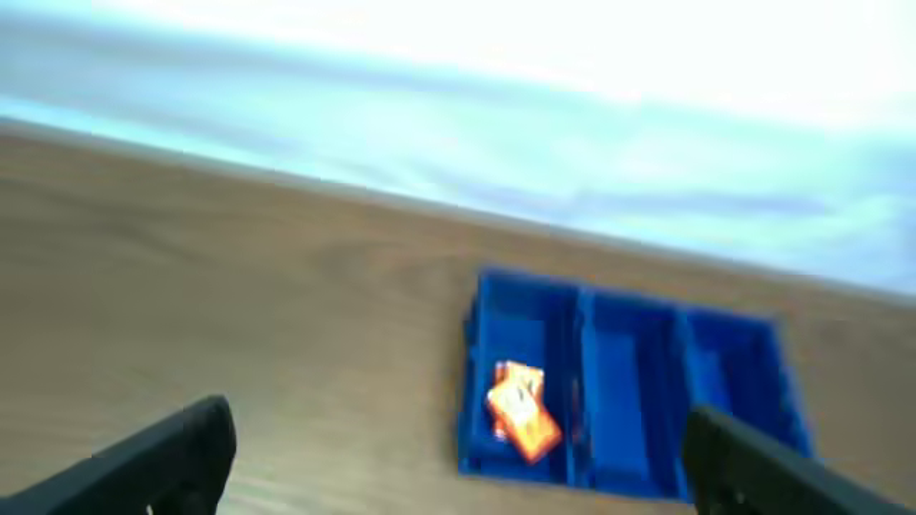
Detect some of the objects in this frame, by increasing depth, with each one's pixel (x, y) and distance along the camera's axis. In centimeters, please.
1. orange and white packet: [524, 419], 37.8 cm
2. white plastic sheet: [777, 135], 39.0 cm
3. orange and white packet: [533, 378], 41.1 cm
4. blue plastic bin: [626, 372], 46.3 cm

